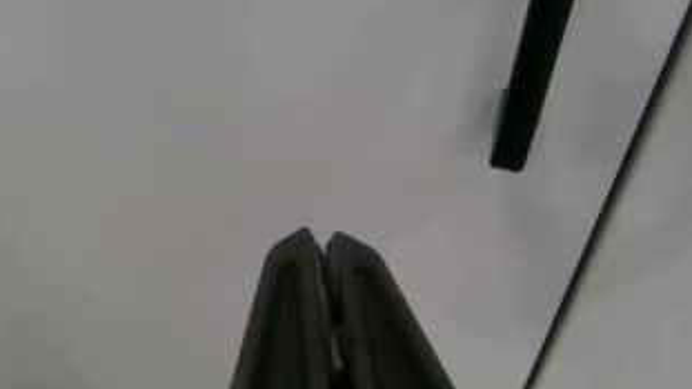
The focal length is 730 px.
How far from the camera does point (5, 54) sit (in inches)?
11.05

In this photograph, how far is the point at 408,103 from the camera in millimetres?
255

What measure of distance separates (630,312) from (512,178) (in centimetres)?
7.7

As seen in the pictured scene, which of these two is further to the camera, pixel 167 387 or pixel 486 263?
pixel 167 387

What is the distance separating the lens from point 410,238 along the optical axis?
29.0 cm

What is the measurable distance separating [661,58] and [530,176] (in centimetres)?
5.5

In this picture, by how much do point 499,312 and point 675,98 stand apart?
11.0 centimetres

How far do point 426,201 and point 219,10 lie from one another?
0.333 ft

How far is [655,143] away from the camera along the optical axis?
24.4cm

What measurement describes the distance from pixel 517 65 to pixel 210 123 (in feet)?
0.384

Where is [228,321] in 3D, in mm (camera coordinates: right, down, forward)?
(-59, 63, 351)

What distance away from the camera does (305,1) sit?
24.0 cm

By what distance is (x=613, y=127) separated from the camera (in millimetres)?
243

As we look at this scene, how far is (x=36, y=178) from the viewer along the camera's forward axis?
0.322 m

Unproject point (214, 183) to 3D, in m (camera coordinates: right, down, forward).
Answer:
(-0.055, -0.004, 0.297)

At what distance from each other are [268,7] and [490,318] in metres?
0.155

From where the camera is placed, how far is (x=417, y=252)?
29.3 cm

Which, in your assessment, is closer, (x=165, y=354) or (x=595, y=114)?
(x=595, y=114)

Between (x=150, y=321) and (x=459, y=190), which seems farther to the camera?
(x=150, y=321)

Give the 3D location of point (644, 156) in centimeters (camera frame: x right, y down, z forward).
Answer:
(9.6, -1.1, 24.7)

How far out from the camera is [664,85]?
0.786 feet
